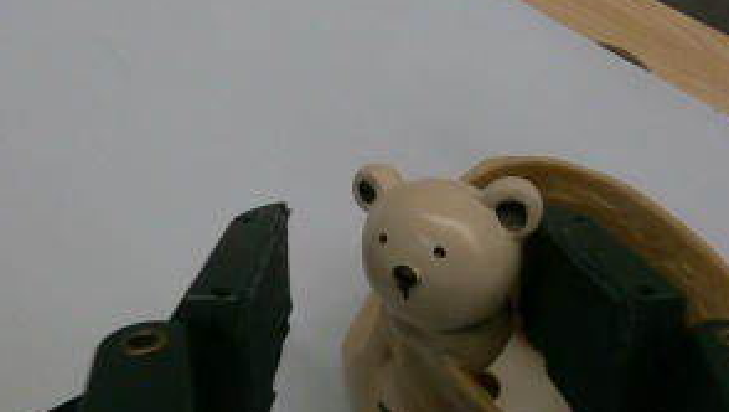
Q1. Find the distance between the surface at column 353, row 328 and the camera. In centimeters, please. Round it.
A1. Maybe 17 cm.

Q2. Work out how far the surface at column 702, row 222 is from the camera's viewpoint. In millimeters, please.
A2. Close to 221 mm.

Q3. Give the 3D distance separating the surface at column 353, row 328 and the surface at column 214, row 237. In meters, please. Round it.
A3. roughly 0.07 m

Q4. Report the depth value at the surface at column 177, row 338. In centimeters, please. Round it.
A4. It's 7 cm away.

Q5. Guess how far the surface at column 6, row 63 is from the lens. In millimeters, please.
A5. Roughly 234 mm from the viewpoint.

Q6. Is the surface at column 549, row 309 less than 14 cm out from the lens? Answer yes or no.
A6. yes

